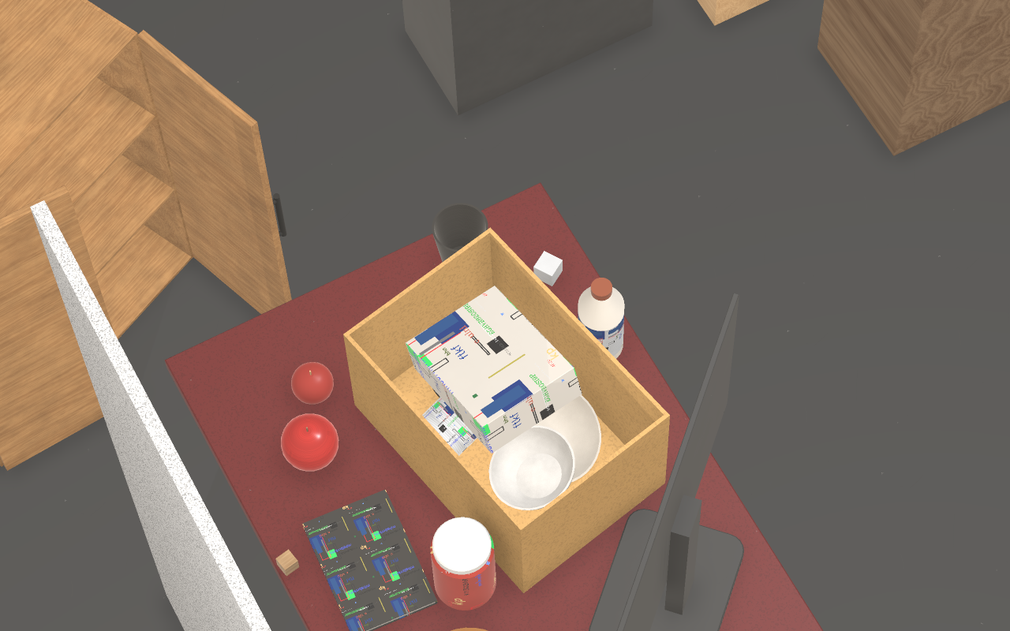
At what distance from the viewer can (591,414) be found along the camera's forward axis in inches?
151.24

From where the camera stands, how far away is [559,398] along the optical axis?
12.141 feet

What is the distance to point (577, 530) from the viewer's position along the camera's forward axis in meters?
3.744

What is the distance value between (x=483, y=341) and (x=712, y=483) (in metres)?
0.396

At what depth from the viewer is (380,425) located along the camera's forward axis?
3871 mm

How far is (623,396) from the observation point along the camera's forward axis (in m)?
3.753

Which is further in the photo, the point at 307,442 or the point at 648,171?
the point at 648,171

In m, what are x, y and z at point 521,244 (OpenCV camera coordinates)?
(0.024, -0.106, 4.042)

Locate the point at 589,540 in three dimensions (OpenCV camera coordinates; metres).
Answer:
(0.117, 0.314, 3.810)

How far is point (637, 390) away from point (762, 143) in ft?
4.779

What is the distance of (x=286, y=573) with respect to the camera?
3.796 m

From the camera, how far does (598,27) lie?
5083 mm

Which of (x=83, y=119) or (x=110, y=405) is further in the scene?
(x=83, y=119)

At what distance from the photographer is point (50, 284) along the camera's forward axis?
437.3cm

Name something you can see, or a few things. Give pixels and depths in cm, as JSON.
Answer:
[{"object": "box", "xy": [494, 368], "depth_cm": 370.7}, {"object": "bowl", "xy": [533, 468], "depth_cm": 376.6}]

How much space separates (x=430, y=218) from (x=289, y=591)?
1.336 m

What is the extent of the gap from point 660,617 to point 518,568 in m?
0.209

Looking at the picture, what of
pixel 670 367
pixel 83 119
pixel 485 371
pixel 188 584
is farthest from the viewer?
pixel 670 367
